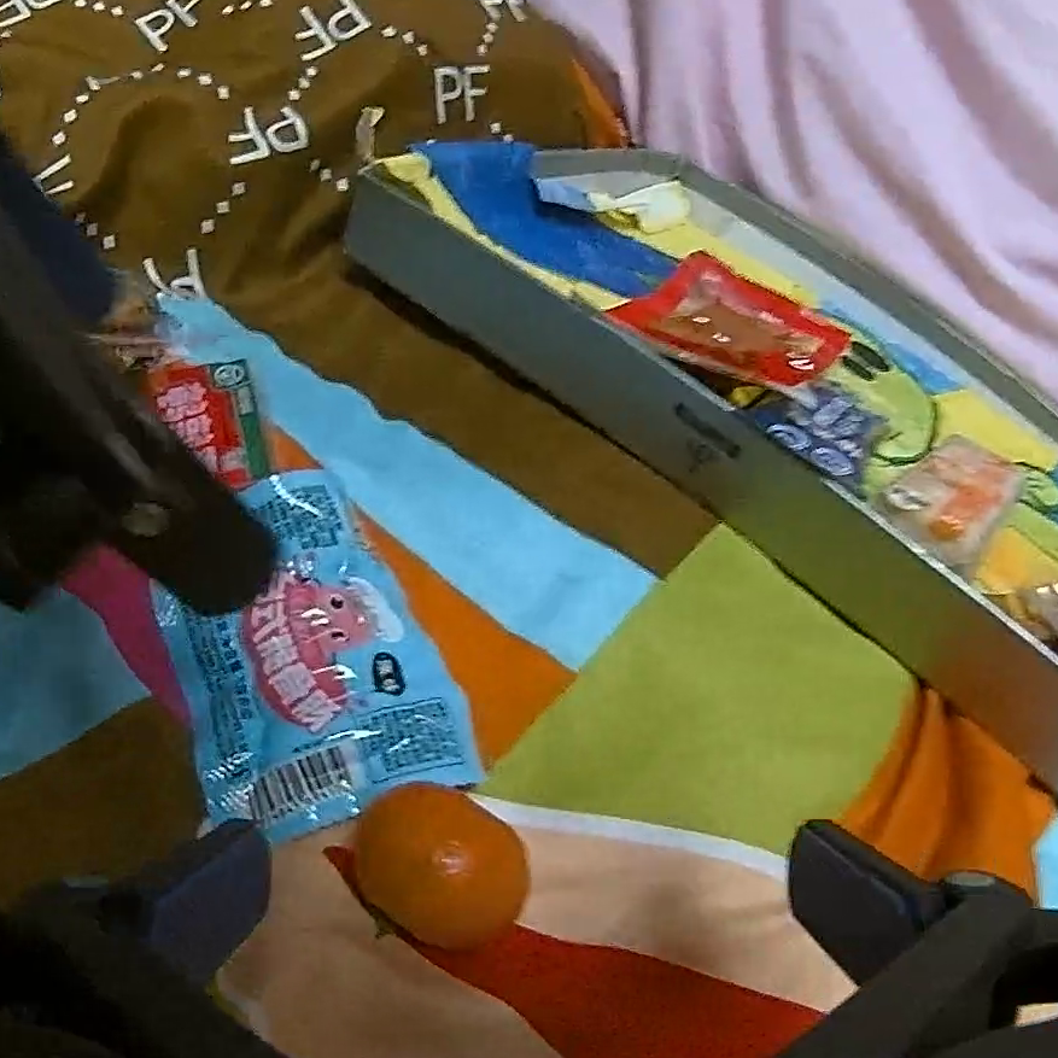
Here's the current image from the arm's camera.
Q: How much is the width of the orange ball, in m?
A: 0.037 m
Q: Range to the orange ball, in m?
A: 0.169 m
